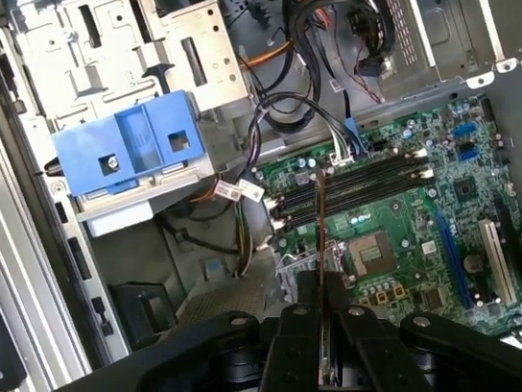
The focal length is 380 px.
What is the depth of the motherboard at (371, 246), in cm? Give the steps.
True size ≈ 25.1 cm
Opposite edges: (276, 272), (518, 207)
Apparent size = √((518 − 276)² + (272 − 207)²) = 251 px
Distance = focal length × true size / apparent size = 380 × 25.1 / 251 = 38.0 cm
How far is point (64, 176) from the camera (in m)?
0.219
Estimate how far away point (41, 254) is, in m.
0.221
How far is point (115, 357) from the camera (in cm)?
23.1
